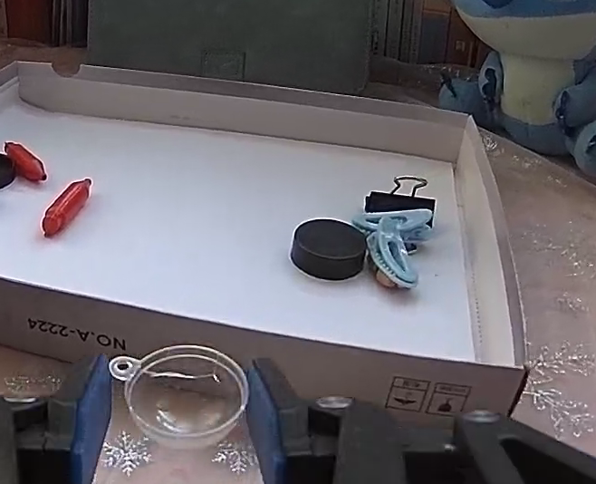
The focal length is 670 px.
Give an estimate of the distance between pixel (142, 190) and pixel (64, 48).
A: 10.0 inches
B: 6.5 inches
A
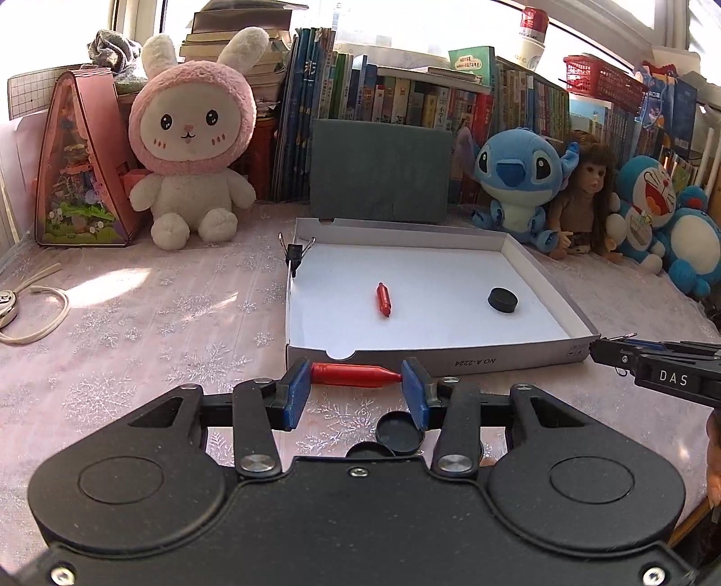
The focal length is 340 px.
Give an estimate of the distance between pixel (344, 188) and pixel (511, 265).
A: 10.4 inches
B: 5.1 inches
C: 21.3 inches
A
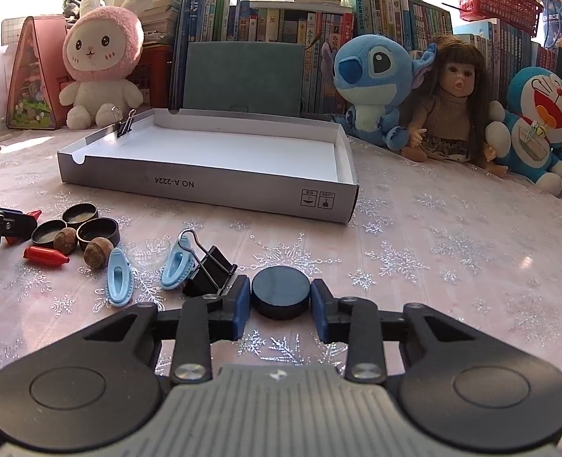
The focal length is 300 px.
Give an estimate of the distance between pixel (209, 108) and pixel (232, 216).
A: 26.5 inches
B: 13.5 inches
B
